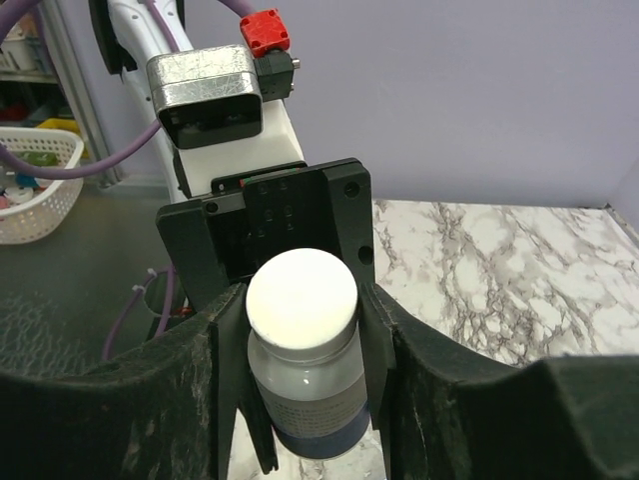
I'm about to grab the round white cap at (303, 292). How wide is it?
0.04 m
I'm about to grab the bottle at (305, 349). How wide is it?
0.04 m
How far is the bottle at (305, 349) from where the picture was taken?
0.12 m
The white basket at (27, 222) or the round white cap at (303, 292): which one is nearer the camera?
the round white cap
